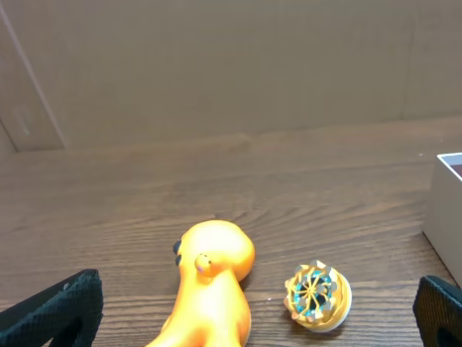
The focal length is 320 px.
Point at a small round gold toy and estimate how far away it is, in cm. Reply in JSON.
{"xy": [317, 300], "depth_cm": 24.5}
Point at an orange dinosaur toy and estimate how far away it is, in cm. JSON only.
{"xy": [207, 324], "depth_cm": 20.2}
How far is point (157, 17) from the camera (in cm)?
51.4
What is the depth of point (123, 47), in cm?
54.0
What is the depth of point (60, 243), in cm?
38.4
